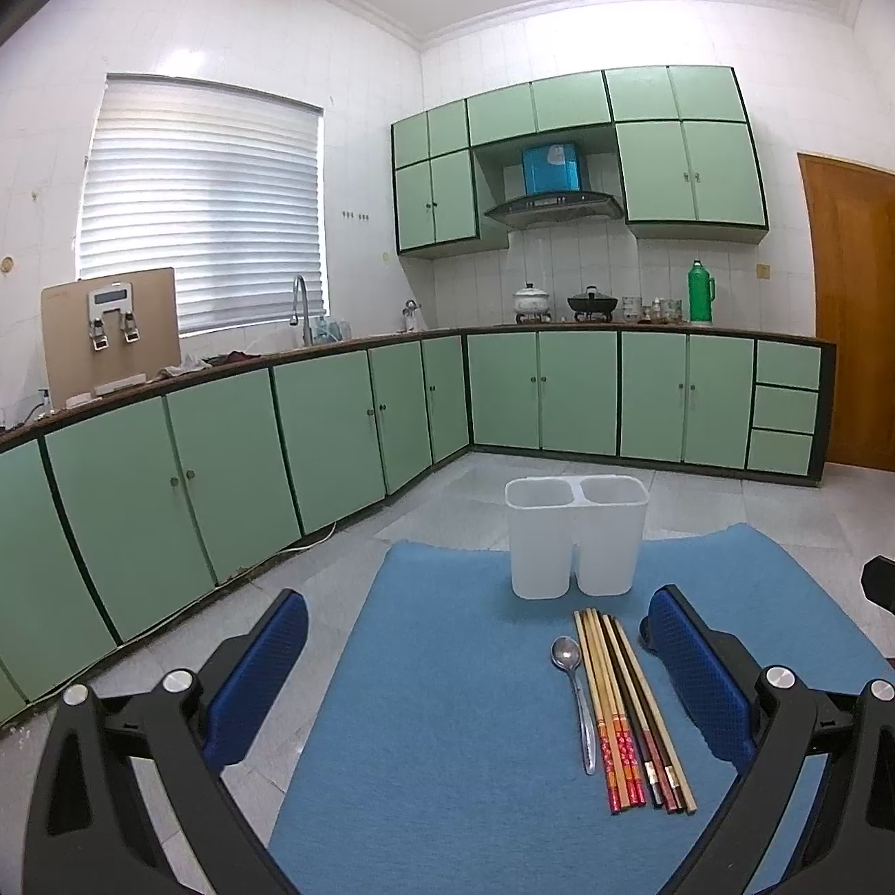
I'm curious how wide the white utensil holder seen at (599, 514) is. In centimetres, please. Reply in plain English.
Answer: The white utensil holder seen at (599, 514) measures 14.1 centimetres across.
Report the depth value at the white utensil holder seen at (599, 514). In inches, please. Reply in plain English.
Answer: The camera sees the white utensil holder seen at (599, 514) at a depth of 16.2 inches.
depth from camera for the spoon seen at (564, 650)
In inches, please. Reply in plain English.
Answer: In camera coordinates, the spoon seen at (564, 650) has a depth of 14.5 inches.
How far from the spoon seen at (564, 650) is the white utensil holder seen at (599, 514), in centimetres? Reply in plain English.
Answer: The estimated distance from the spoon seen at (564, 650) to the white utensil holder seen at (599, 514) is 13.9 centimetres.
